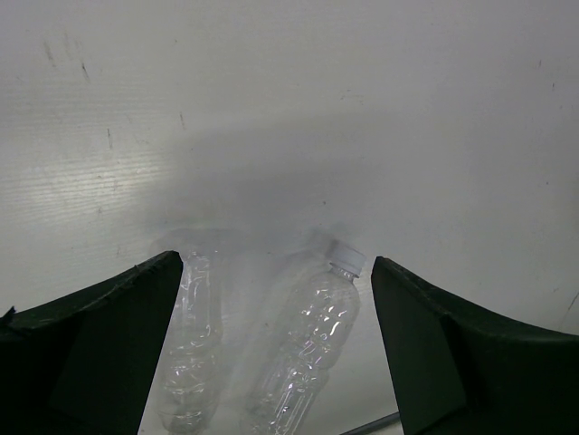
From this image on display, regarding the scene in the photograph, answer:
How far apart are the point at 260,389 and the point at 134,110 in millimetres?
303

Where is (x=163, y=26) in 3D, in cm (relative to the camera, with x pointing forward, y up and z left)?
(30.2, 16.6, 10.8)

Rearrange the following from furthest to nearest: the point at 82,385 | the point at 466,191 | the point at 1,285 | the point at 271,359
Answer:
1. the point at 466,191
2. the point at 271,359
3. the point at 1,285
4. the point at 82,385

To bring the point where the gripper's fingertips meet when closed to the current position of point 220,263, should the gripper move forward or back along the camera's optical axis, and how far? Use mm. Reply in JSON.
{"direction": "forward", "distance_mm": 196}

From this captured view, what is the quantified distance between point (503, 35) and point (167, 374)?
52.2 centimetres

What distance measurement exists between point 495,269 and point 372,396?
223 mm

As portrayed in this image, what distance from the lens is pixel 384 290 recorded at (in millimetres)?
132

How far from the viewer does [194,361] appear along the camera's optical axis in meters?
0.353

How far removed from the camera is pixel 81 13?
284 mm

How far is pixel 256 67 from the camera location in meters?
0.330

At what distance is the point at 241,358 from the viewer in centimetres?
36.7

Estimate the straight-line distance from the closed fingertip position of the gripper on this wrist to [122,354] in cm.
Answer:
6.7

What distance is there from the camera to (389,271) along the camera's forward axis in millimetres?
125

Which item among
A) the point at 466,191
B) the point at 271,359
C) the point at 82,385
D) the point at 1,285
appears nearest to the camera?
the point at 82,385

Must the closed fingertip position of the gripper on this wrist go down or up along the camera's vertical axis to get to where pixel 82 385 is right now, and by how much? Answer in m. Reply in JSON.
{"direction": "down", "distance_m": 0.022}

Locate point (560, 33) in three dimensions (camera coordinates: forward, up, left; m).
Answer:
(0.431, 0.229, -0.332)

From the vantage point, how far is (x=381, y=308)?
13.4cm

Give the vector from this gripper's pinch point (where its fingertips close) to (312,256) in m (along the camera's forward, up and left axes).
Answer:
(0.224, -0.020, -0.030)

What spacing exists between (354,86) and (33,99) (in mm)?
286

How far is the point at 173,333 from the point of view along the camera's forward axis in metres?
0.342

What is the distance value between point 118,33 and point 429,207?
1.161 ft

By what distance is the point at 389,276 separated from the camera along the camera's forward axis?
124 mm

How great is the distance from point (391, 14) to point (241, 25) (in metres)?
0.159

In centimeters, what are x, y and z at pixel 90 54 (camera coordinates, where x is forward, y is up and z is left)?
(28.9, 13.6, 16.4)

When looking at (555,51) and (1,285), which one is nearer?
(1,285)

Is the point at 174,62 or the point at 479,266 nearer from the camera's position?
the point at 174,62

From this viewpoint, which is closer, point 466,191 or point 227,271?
point 227,271
